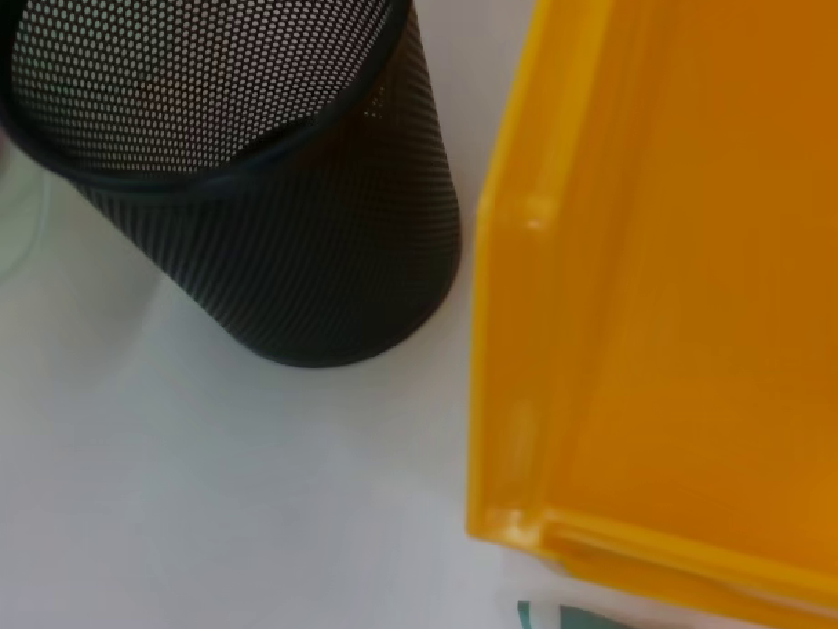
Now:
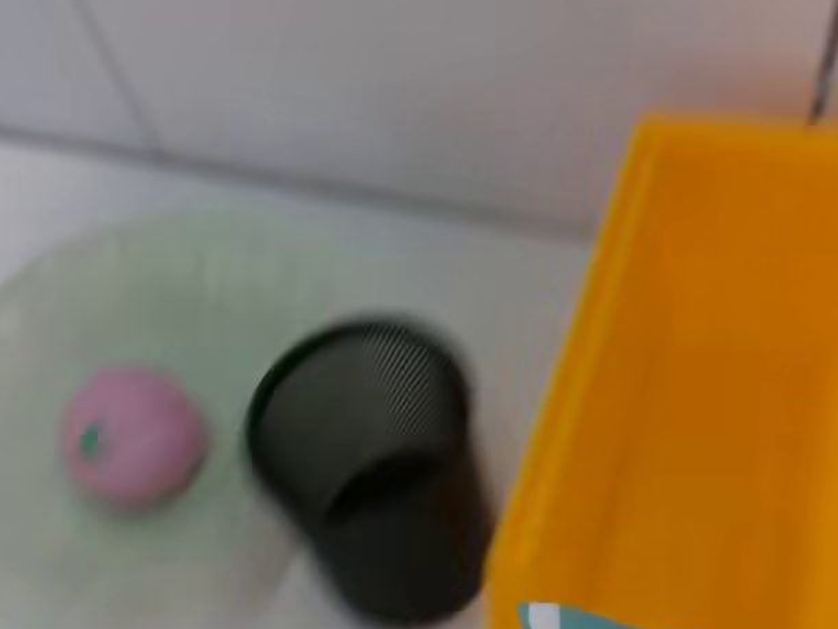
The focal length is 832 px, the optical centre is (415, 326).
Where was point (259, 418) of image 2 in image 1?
[4, 44]
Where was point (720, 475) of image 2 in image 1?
[775, 137]
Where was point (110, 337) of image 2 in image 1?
out of view
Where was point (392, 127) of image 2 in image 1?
out of view
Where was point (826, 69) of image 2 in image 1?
out of view
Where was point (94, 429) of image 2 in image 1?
out of view
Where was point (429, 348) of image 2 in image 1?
out of view
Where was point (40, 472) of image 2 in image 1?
out of view
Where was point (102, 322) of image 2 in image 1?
out of view
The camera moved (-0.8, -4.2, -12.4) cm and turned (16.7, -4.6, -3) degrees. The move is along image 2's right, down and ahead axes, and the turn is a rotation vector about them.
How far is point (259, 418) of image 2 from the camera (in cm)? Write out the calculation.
Match in image 1: (4, 44)
Lens distortion: small
With the camera's turn undone = (4, 44) rotated by (-16.7, 4.6, 3) degrees = (112, 284)
Shift in x = 112 − 259 = -147 px
Pixels from centre = 112 − 415 = -303 px
Depth = (focal length × move right − pixels from centre × move ahead) / shift = (832 × (-0.8) − (-303) × (-12.4)) / (-147) = (-665.6 − 3757.2) / (-147) = -4422.8 / (-147) = 30.1 cm
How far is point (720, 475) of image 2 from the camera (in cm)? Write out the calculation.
Match in image 1: (775, 137)
Lens distortion: small
With the camera's turn undone = (775, 137) rotated by (-16.7, 4.6, 3) degrees = (853, 401)
Shift in x = 853 − 720 = 133 px
Pixels from centre = 853 − 415 = 438 px
Depth = (focal length × move right − pixels from centre × move ahead) / shift = (832 × (-0.8) − 438 × (-12.4)) / 133 = (-665.6 − (-5431.2)) / 133 = 4765.6 / 133 = 35.8 cm
